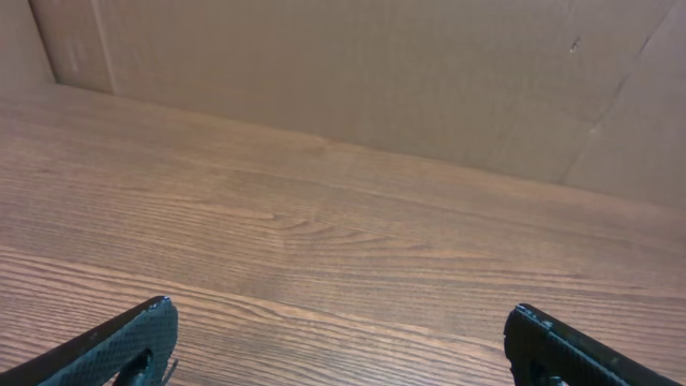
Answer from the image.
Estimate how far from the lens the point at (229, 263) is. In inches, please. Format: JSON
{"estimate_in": 12.8}

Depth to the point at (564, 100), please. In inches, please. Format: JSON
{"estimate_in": 21.4}

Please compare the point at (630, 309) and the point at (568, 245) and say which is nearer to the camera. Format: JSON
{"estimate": "point at (630, 309)"}

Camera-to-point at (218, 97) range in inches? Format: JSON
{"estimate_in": 23.2}

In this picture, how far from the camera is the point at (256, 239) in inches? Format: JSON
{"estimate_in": 14.2}

